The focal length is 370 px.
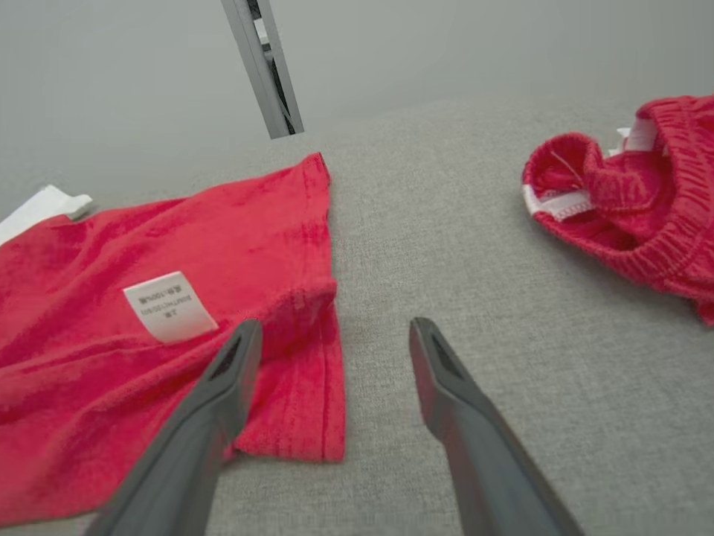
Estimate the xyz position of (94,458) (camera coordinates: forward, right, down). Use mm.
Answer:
(146, -112, 82)

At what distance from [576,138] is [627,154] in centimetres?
4.6

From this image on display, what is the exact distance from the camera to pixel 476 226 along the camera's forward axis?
0.225 metres

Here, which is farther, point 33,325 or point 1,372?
point 33,325

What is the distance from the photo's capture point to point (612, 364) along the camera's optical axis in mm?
158

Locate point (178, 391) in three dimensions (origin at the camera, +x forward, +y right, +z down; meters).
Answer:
(0.155, -0.078, 0.054)

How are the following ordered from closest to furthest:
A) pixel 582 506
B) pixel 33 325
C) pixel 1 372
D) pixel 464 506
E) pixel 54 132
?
1. pixel 464 506
2. pixel 582 506
3. pixel 1 372
4. pixel 33 325
5. pixel 54 132

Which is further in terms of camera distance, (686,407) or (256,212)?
(256,212)

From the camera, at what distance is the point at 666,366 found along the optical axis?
15.4 centimetres

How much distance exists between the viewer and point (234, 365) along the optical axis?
0.084 metres

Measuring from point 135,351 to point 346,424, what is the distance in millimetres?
105

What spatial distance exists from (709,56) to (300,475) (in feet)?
3.025

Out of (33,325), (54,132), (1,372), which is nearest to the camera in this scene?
(1,372)

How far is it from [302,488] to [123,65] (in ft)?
2.296

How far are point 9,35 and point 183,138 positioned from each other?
297mm

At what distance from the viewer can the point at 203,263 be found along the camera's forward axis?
228 mm

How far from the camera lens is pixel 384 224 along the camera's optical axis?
0.783 feet

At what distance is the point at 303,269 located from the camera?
0.214 metres

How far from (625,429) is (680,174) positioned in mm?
108

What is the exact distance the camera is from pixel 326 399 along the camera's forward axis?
0.156m

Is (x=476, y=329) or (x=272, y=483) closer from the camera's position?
(x=272, y=483)

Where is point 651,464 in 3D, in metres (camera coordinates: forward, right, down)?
(0.133, 0.104, 0.069)

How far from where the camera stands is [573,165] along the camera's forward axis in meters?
0.209
